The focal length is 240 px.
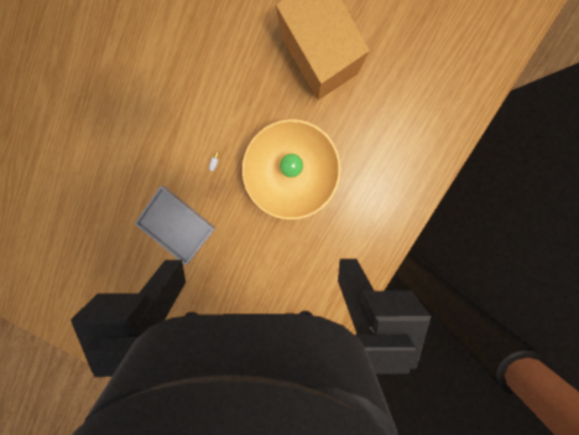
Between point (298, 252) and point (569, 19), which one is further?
point (569, 19)

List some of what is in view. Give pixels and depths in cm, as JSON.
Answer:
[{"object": "bowl", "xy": [301, 188], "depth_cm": 41.9}, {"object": "tray", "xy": [175, 224], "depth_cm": 44.6}, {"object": "box", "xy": [321, 35], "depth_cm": 31.3}, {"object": "plug", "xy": [214, 162], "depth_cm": 41.4}, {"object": "ball", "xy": [291, 165], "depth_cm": 37.4}]

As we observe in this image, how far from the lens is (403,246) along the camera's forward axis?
0.43 metres

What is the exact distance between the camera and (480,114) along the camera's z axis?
0.39 meters

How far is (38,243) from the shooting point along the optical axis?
47.4 centimetres

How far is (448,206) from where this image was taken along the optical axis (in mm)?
857

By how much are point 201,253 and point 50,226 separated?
0.31m

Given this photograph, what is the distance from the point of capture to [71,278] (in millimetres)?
482

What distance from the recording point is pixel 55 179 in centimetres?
44.9

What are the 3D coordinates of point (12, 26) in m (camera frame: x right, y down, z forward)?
(-0.489, -0.337, 0.406)

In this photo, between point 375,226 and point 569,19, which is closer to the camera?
point 375,226

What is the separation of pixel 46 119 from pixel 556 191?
1.02 metres

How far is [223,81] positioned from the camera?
0.40 m

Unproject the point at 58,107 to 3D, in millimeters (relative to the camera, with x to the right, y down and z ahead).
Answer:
(-421, -201, 425)

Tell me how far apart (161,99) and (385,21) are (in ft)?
1.26

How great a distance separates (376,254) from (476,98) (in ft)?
0.95

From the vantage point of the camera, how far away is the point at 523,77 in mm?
1114

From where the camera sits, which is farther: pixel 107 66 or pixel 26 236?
pixel 26 236
